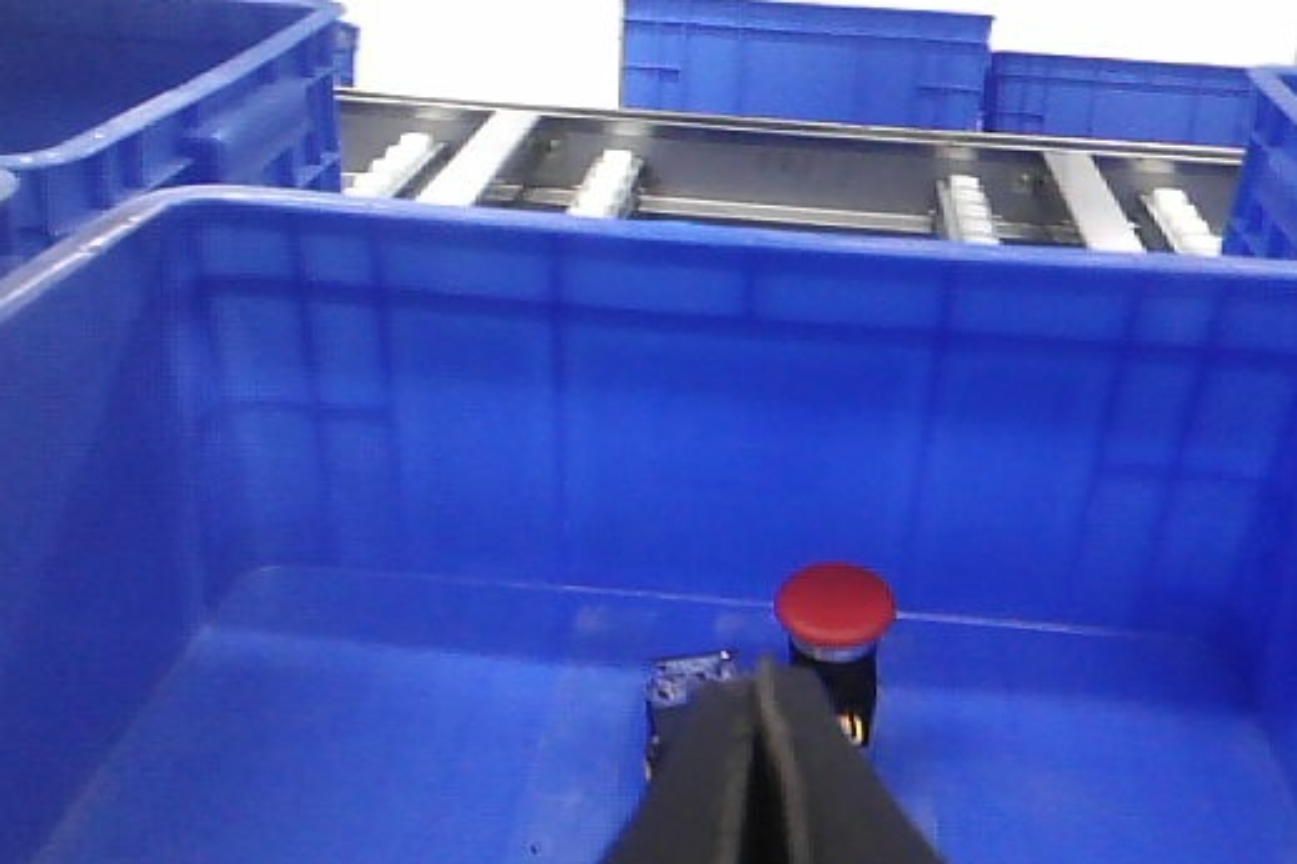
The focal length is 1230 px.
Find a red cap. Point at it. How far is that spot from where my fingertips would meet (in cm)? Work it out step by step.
Where the fingertips would meet: pixel (764, 770), depth ≈ 11.7 cm
Red cap: pixel (832, 604), depth ≈ 39.4 cm
Forward = object depth − fingertip depth = 39.4 − 11.7 = 27.7 cm
Right of the fingertips ≈ 2.9 cm
Down from the fingertips ≈ 2.3 cm
Distance = √(forward² + right² + down²) = √(27.7² + 2.9² + 2.3²) = 27.9 cm
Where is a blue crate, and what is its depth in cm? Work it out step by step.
Pixel: (699, 53)
Edges: (623, 49), (983, 73)
Span in pixels = √((983 − 623)² + (73 − 49)²) = 361 px
True span ≈ 42.7 cm
Depth = focal length × true span ÷ span in pixels = 1230 × 42.7 ÷ 361 = 145.5 cm
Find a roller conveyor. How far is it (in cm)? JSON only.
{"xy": [960, 186], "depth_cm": 108.6}
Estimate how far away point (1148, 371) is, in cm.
43.9
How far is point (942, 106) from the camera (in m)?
1.482
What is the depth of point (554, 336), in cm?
44.6
